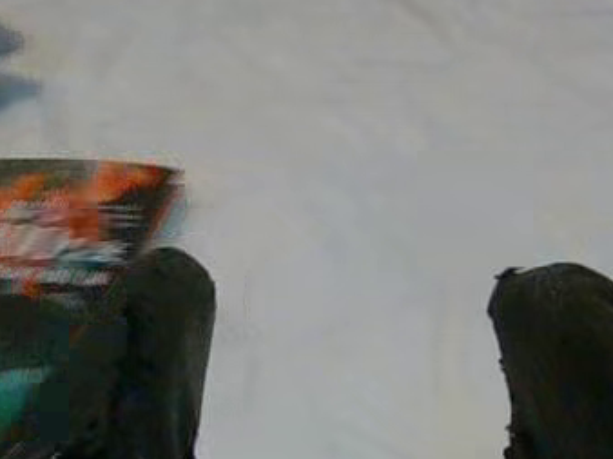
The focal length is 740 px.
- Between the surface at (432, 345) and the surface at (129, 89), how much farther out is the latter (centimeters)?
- about 18.5 centimetres
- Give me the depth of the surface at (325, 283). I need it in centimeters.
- about 36.8 centimetres
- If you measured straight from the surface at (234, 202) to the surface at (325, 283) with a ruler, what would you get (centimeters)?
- about 8.3 centimetres
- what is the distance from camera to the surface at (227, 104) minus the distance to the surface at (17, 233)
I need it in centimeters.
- about 12.9 centimetres
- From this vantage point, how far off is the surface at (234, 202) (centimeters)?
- about 41.9 centimetres
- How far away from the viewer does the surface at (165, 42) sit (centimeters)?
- about 57.4 centimetres
